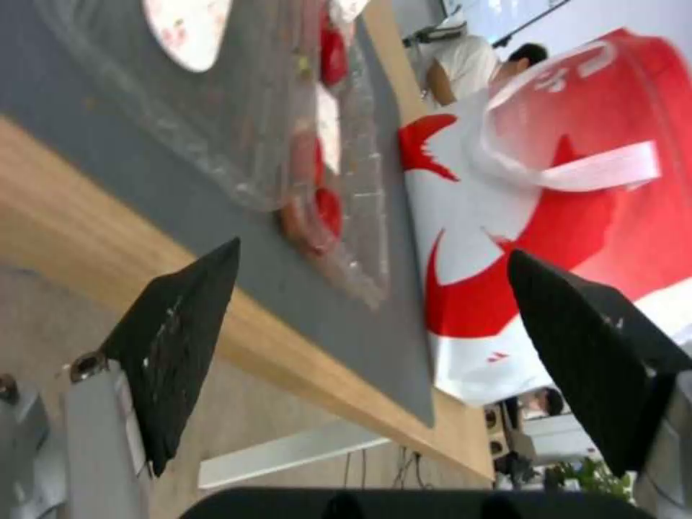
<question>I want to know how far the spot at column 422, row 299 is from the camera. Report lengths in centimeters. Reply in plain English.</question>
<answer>The spot at column 422, row 299 sits 42.6 cm from the camera.</answer>
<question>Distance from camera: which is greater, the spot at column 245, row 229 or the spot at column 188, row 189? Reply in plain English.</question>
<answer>Between the spot at column 245, row 229 and the spot at column 188, row 189, the one lying at greater depth is the spot at column 245, row 229.</answer>
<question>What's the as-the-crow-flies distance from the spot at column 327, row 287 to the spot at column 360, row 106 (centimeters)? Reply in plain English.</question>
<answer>Between the spot at column 327, row 287 and the spot at column 360, row 106, the distance is 13.5 cm.</answer>
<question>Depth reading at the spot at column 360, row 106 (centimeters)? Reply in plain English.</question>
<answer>The spot at column 360, row 106 lies at roughly 30.1 cm from the camera.</answer>
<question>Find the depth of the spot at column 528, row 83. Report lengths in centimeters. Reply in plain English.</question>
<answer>The z-distance from the camera to the spot at column 528, row 83 is 38.5 cm.</answer>
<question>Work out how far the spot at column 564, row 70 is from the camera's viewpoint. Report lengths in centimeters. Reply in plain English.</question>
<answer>The distance from the camera to the spot at column 564, row 70 is 36.4 cm.</answer>
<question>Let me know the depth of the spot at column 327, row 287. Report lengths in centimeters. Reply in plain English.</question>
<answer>The camera's distance to the spot at column 327, row 287 comes out to 23.1 cm.</answer>
